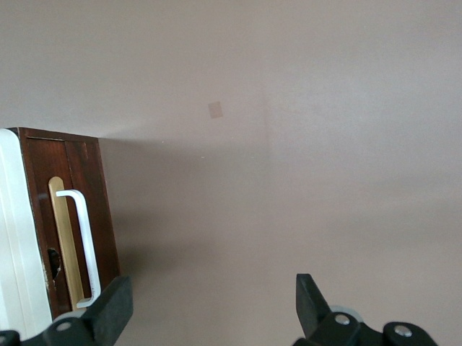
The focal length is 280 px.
Prompt: Moving forward 50 cm along where it's aimed, does the hand stay short of the pale wood strip at (x=63, y=246)? Answer in JSON.
Response: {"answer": false}

